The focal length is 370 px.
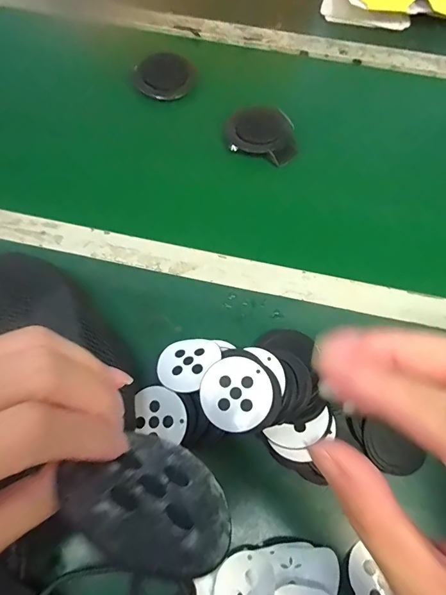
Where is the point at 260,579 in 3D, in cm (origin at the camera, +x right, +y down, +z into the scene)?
(2.8, 21.3, 27.7)

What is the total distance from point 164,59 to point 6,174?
0.337 meters

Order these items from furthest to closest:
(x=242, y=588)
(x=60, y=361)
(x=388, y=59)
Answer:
(x=388, y=59) → (x=242, y=588) → (x=60, y=361)

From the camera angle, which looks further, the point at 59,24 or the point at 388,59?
the point at 59,24

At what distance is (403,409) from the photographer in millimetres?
106

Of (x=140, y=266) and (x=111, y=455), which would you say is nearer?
(x=111, y=455)

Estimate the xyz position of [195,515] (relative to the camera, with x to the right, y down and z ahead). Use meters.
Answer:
(-0.010, 0.074, 0.125)

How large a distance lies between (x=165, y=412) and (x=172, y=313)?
0.340 ft

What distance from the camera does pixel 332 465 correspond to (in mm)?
116

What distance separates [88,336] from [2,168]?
0.461 metres

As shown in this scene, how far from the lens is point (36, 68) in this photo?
2.701 feet

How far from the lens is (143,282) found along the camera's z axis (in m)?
0.397

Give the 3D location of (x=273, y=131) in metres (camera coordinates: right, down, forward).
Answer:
(0.067, -0.221, 0.486)

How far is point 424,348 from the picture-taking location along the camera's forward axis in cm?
11.3

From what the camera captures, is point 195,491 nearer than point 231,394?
Yes

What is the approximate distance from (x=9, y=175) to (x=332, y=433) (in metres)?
0.658

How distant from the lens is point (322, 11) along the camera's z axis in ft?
2.021

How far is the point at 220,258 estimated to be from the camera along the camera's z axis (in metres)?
0.415

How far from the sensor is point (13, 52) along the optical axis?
781 millimetres

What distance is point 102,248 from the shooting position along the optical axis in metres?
0.418

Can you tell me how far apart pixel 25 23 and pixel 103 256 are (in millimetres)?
659

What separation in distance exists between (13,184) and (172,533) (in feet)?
2.299

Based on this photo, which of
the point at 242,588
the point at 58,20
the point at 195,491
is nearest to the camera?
the point at 195,491
